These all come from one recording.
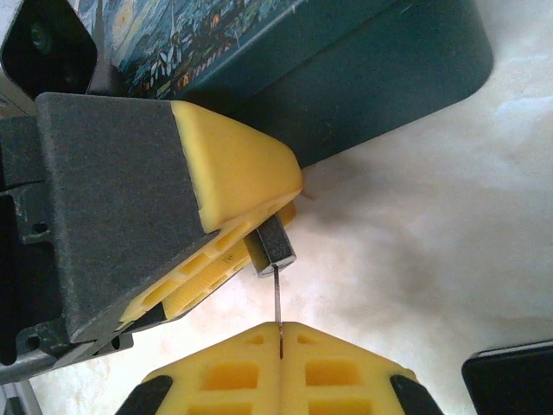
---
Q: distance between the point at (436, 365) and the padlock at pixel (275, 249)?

6.5cm

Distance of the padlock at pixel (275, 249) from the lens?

10.8cm

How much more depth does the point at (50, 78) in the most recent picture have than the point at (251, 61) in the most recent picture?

3.2cm

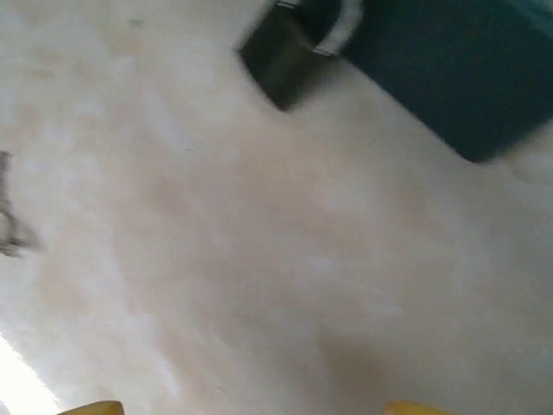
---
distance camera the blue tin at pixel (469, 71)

15.6cm

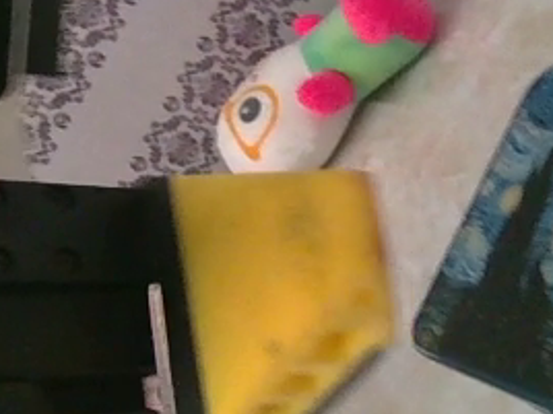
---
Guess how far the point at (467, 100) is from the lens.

52.3cm

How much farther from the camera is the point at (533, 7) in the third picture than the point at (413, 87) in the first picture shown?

40.5cm

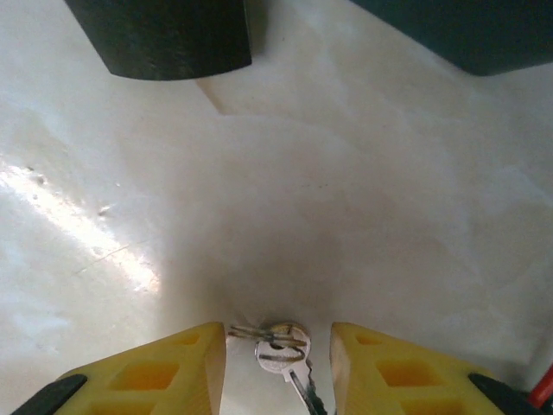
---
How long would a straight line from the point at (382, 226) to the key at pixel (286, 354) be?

4.6cm

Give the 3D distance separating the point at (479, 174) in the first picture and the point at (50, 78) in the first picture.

15.2cm

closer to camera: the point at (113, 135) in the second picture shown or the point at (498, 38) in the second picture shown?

The point at (498, 38) in the second picture shown

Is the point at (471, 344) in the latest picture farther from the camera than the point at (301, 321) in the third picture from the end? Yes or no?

No

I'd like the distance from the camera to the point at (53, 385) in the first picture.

33.9cm

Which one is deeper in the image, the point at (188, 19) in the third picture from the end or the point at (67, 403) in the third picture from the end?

The point at (188, 19) in the third picture from the end

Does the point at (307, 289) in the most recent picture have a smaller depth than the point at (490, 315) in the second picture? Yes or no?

Yes

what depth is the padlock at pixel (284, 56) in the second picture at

17.6cm

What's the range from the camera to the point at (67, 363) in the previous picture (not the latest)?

17.2cm

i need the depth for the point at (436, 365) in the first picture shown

10.9cm

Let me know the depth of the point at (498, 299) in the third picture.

30.4cm

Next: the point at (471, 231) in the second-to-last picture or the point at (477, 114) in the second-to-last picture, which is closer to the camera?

The point at (471, 231) in the second-to-last picture

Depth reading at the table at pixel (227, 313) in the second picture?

17.5cm

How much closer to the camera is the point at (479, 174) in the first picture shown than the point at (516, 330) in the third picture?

18.0cm

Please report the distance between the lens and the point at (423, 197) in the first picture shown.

12.0cm

